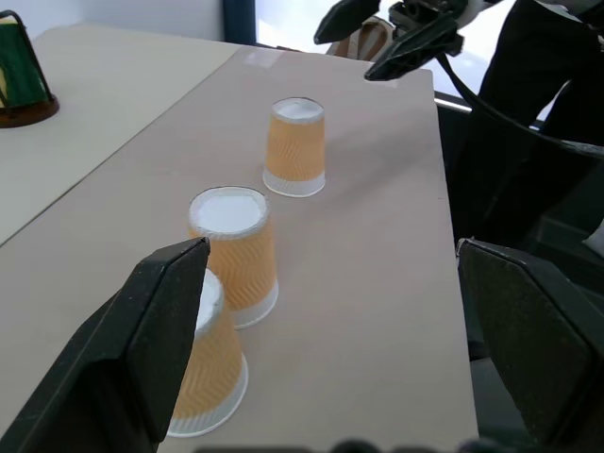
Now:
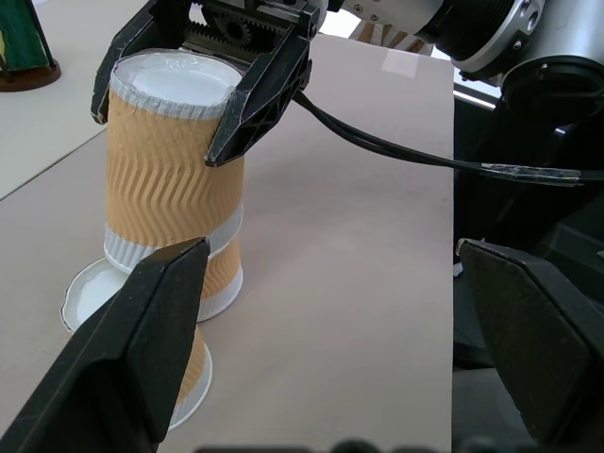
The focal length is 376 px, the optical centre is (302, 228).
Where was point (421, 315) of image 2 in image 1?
[433, 306]
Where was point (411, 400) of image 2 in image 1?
[434, 383]
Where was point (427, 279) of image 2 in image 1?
[435, 273]
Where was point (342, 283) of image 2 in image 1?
[356, 283]
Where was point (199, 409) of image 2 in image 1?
[240, 409]
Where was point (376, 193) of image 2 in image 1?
[376, 198]
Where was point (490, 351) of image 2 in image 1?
on the gripper
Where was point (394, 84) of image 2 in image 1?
[379, 95]
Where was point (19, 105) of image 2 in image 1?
[23, 139]
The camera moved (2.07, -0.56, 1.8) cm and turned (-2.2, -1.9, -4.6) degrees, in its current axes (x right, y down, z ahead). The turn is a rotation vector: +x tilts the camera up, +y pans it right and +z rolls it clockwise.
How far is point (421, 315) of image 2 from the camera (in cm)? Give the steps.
Same point in image 1: (433, 306)
Lens distortion: small
Corrected for the turn = (433, 306) rotated by (2.2, 1.9, 4.6) degrees = (440, 303)
Parallax in x = 440 - 421 = 19 px
Pixels from centre = 440 - 302 = 138 px
Depth = (focal length * move right - pixels from centre * move ahead) / parallax = (376 * 2.07 - 138 * 1.8) / 19 = (778.32 - 248.4) / 19 = 529.92 / 19 = 27.9 cm
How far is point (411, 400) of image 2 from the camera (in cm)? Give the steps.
Same point in image 1: (434, 383)
Lens distortion: small
Corrected for the turn = (434, 383) rotated by (2.2, 1.9, 4.6) degrees = (434, 379)
Parallax in x = 434 - 411 = 23 px
Pixels from centre = 434 - 302 = 132 px
Depth = (focal length * move right - pixels from centre * move ahead) / parallax = (376 * 2.07 - 132 * 1.8) / 23 = (778.32 - 237.6) / 23 = 540.72 / 23 = 23.5 cm
